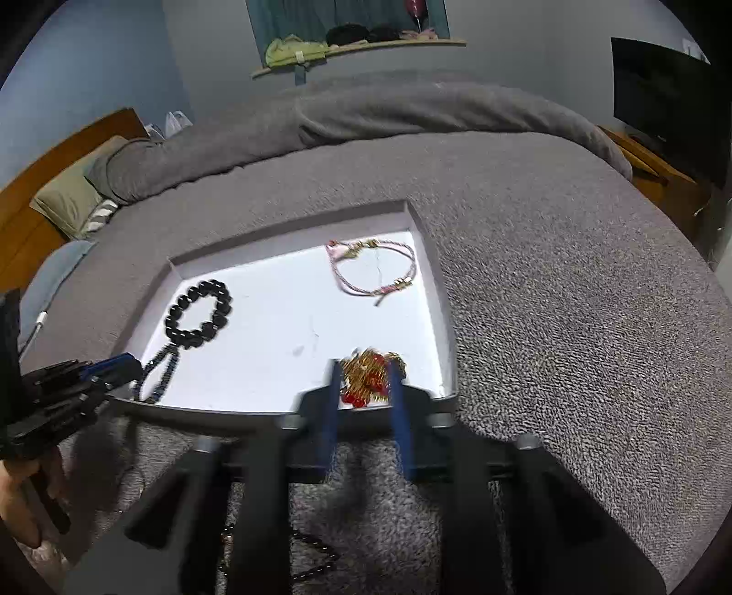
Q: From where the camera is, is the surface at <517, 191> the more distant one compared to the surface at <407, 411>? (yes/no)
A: yes
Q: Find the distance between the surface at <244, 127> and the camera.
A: The distance between the camera and the surface at <244, 127> comes out to 0.638 metres.
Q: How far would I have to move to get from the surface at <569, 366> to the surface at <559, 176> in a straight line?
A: From the surface at <569, 366> to the surface at <559, 176> it is 0.329 metres.
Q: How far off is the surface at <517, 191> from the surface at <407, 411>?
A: Measured point to point, the surface at <407, 411> and the surface at <517, 191> are 0.323 metres apart.
